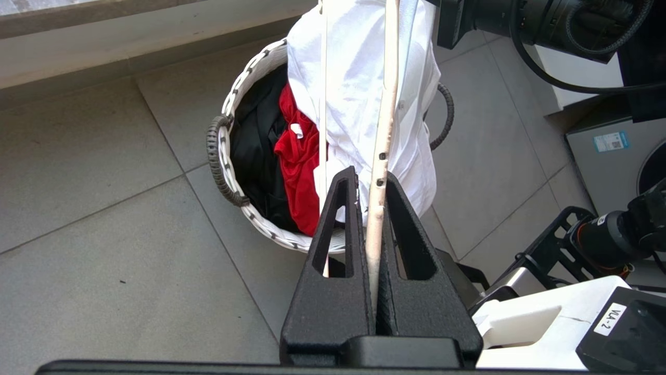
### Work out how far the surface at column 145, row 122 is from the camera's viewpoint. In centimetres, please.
I'd estimate 77.4 centimetres.

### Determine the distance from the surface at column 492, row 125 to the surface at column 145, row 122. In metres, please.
Straight line: 1.195 metres.

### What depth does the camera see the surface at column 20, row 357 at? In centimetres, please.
62.8 centimetres from the camera.

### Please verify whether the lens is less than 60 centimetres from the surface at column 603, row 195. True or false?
false

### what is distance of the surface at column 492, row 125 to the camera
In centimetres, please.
Its depth is about 132.6 centimetres.

